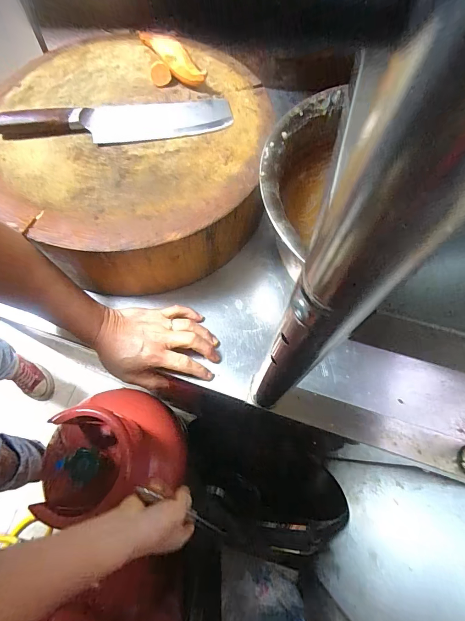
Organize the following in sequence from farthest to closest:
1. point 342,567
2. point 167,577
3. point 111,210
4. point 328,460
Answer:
point 328,460, point 342,567, point 167,577, point 111,210

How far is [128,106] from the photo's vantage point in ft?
1.530

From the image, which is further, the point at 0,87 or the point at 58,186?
the point at 0,87

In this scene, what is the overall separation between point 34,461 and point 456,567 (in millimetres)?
914

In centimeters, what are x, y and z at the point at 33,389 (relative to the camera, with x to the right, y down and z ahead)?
(-70.1, 27.6, 117.6)

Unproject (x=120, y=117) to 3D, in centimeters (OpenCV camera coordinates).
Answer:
(-16.7, -28.6, 48.1)

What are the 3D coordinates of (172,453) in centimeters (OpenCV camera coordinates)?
(-13.6, 32.0, 77.0)

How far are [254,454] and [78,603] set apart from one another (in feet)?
2.095

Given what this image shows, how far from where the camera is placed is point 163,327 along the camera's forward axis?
0.432 m

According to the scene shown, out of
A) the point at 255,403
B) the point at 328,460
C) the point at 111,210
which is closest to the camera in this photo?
the point at 111,210

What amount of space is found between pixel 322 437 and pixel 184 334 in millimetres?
868

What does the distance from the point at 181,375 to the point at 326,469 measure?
2.696 ft

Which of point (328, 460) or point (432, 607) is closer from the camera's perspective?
point (432, 607)

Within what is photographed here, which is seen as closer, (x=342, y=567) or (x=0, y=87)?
(x=0, y=87)

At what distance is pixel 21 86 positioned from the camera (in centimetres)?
47.7

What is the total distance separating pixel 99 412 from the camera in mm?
609

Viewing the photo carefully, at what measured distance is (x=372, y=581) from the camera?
68.9 centimetres

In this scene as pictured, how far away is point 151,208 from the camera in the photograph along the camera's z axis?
394 mm

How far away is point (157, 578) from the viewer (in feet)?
2.453

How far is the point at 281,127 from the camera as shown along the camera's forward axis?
40.4cm

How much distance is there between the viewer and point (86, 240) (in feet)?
1.223

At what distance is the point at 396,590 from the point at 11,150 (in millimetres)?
909

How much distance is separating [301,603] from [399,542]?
33.1cm
